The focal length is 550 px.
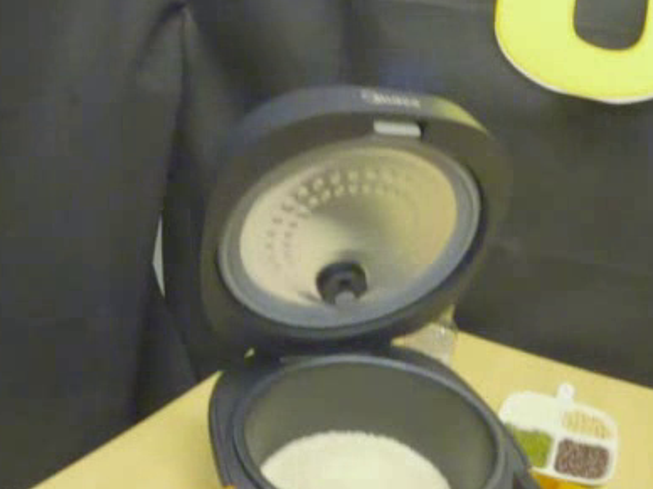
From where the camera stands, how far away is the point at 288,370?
0.479 meters

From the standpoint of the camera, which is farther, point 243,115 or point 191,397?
point 243,115

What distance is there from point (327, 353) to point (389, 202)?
0.179 m

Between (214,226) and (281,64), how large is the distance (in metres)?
0.626

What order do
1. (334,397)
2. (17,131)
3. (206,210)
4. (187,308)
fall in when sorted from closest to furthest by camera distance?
(206,210), (334,397), (17,131), (187,308)

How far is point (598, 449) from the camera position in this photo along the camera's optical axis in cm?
59.7

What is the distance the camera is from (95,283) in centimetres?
97.1

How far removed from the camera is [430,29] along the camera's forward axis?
80.8 centimetres

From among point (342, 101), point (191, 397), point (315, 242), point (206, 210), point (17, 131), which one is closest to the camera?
point (342, 101)

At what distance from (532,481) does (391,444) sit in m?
0.417

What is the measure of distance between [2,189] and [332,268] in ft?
2.104

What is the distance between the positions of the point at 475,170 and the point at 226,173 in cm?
18.8

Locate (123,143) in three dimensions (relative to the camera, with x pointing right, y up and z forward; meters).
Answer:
(-0.381, 0.209, 0.935)

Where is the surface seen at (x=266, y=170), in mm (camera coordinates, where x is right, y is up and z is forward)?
(-43, 59, 376)

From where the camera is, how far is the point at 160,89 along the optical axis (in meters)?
0.954

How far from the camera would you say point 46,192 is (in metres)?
0.842

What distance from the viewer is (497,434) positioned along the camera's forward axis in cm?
41.1

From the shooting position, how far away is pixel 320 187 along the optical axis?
412mm

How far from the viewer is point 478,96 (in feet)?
2.648

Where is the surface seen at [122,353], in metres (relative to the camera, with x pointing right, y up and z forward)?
(-0.436, -0.262, 1.059)

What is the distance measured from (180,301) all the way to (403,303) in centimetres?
78.3

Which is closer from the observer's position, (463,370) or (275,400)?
(275,400)

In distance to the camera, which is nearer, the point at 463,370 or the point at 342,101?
the point at 342,101
